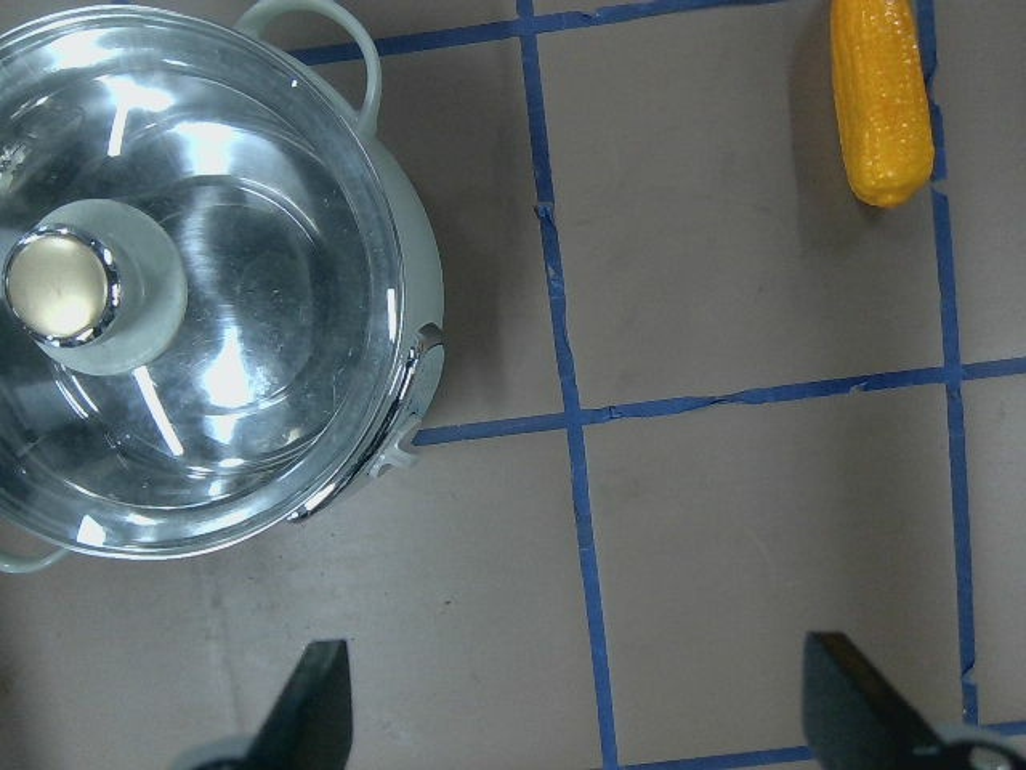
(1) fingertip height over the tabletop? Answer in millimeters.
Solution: 305 millimetres
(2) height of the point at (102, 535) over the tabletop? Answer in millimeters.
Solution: 129 millimetres
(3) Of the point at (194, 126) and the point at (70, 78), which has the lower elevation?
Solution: The point at (194, 126)
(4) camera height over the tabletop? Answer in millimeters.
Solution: 458 millimetres
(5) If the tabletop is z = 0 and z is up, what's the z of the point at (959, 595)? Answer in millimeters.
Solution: 0 millimetres
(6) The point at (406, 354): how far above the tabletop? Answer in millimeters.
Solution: 128 millimetres
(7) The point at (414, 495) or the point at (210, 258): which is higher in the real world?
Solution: The point at (210, 258)
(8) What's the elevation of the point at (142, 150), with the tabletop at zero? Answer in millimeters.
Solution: 83 millimetres
